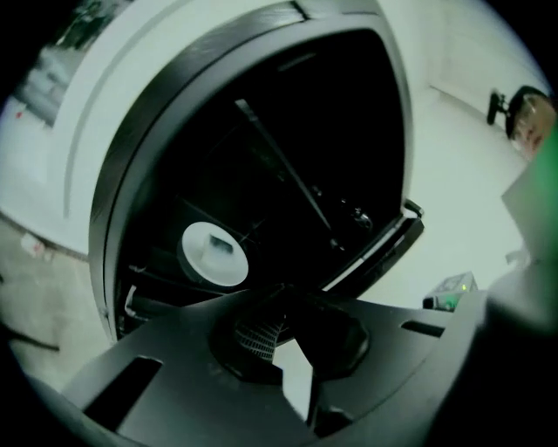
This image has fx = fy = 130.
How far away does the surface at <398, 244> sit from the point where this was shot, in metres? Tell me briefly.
From the viewpoint of this photo, the surface at <398, 244> is 0.225 m away.
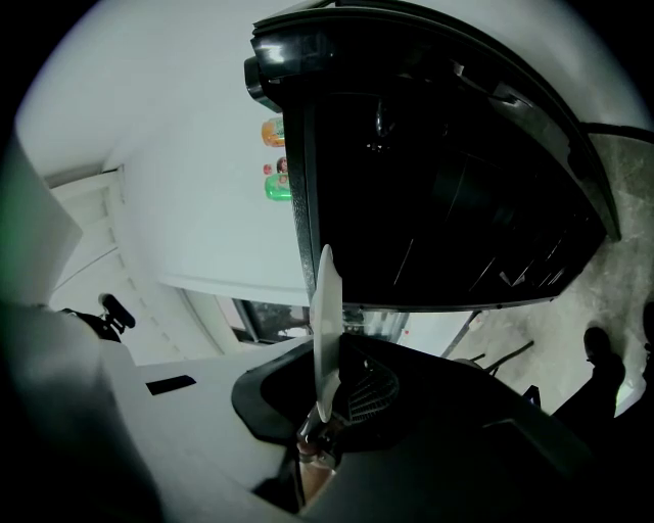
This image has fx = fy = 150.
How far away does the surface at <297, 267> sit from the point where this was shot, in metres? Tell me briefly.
From the viewpoint of this photo, the surface at <297, 267> is 0.703 m away.
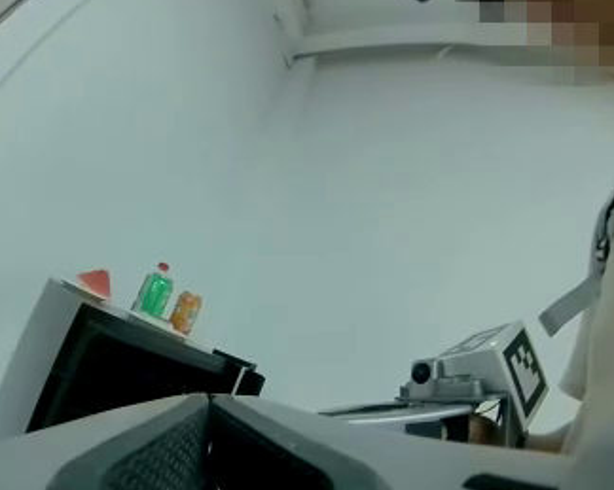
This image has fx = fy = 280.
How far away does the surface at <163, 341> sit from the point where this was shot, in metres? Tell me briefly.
From the viewpoint of this photo, the surface at <163, 341> is 0.414 m away.
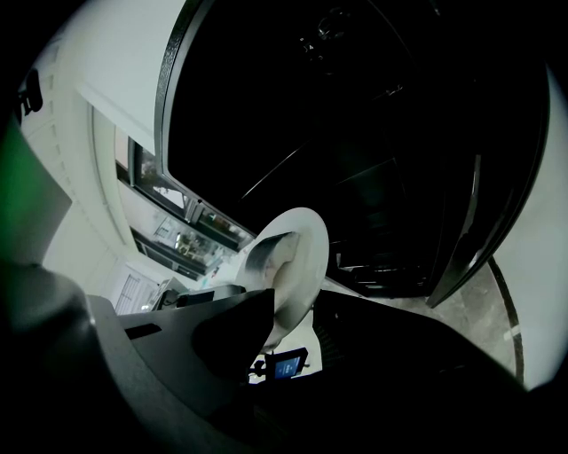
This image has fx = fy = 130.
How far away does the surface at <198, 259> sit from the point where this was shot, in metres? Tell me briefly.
From the viewpoint of this photo, the surface at <198, 259> is 2.330 m away.
